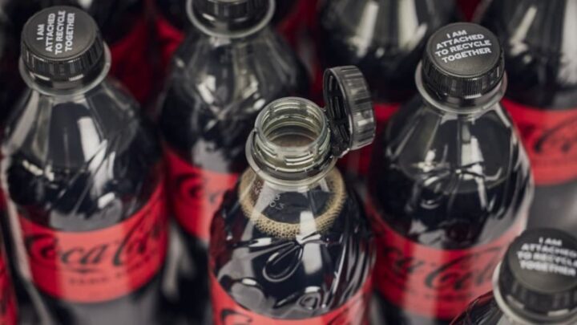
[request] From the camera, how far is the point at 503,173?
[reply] 0.687 meters
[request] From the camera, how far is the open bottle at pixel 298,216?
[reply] 0.647 meters
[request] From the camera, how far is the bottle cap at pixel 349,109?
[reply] 0.624 meters
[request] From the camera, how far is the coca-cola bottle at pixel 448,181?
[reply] 0.683 meters
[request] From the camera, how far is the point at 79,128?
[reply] 0.686 meters
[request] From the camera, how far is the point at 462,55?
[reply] 0.659 meters
